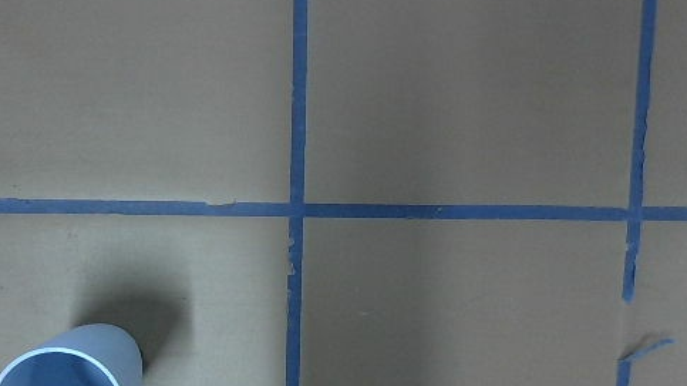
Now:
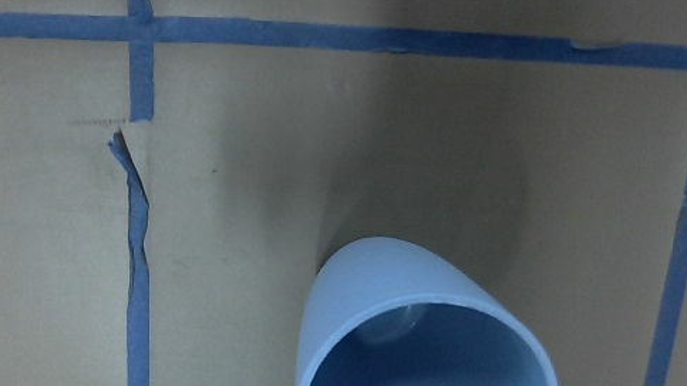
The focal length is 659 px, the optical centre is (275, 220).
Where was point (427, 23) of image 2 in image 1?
[120, 197]
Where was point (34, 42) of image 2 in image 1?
out of view
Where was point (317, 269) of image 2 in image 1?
hidden
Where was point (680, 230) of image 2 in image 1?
[290, 311]
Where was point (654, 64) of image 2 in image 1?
[256, 214]
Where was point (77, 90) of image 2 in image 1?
out of view
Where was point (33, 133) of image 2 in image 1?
out of view
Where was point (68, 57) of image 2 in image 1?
out of view
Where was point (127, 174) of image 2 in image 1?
out of view
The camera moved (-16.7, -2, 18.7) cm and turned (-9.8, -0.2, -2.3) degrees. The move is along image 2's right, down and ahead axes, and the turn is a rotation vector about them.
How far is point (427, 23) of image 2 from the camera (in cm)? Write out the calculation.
In image 1: (120, 197)
Lens distortion: small
Corrected for the turn = (120, 197) rotated by (9.8, 0.2, 2.3) degrees = (122, 76)
Parallax in x = 122 − 427 = -305 px
Pixels from centre = 122 − 275 = -153 px
Depth = (focal length × move right − pixels from centre × move ahead) / parallax = (659 × (-16.7) − (-153) × 18.7) / (-305) = (-11005.3 − (-2861.1)) / (-305) = -8144.2 / (-305) = 26.7 cm
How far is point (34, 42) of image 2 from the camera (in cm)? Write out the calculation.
In image 1: out of view, so can't triangulate
Estimated depth ≈ 26.9 cm
